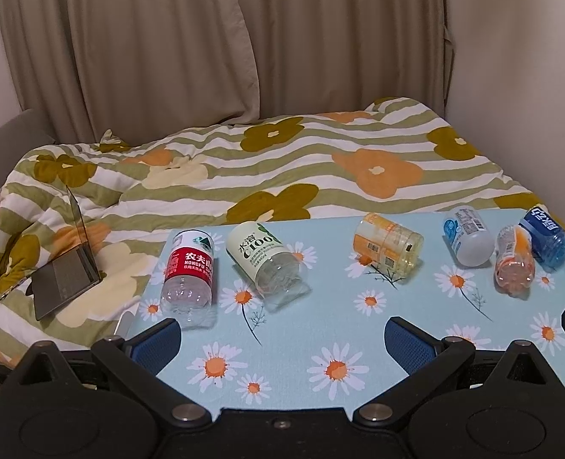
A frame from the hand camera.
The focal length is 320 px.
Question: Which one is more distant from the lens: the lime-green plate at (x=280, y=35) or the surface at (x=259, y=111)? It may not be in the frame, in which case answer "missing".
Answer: missing

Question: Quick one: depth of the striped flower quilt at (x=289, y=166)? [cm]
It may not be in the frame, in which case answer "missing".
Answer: approx. 97.8 centimetres

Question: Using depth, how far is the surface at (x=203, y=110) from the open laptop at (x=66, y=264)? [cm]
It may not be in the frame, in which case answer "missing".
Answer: approx. 94.3 centimetres

